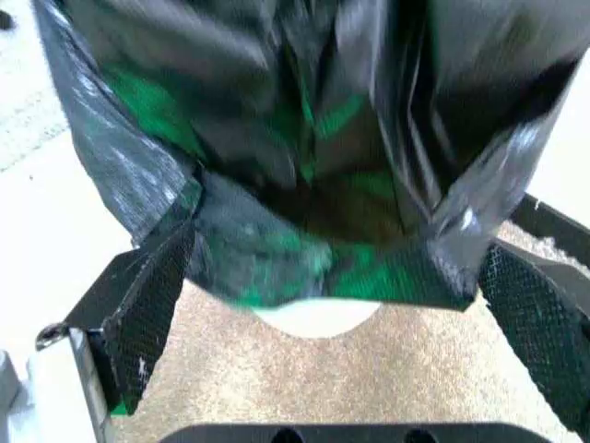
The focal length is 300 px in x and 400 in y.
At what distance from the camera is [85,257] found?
1.405 ft

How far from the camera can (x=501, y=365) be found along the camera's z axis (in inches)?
16.37

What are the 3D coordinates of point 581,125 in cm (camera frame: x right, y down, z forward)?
(41.8, -10.5, 42.4)

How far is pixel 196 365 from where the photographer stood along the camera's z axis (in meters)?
0.373

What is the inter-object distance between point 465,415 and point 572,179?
1.085ft

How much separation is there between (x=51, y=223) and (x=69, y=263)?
6.8cm

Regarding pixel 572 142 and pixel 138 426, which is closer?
pixel 138 426

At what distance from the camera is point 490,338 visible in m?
0.435

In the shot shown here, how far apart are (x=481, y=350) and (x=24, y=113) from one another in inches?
32.80

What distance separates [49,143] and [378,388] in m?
0.616

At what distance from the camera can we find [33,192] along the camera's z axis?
18.47 inches

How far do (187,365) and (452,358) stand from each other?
359 mm

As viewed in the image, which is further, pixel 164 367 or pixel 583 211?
pixel 583 211

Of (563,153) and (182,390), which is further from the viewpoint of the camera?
(563,153)

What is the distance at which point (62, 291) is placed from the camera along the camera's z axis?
1.313 feet

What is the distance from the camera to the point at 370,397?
0.380 metres

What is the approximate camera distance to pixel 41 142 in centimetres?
52.3

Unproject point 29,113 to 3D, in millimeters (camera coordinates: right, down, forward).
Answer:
(-485, -154, 554)

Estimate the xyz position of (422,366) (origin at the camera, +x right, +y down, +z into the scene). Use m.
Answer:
(0.181, 0.147, 0.407)

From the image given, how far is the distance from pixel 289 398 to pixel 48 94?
63.4 centimetres

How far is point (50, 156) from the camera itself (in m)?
0.509
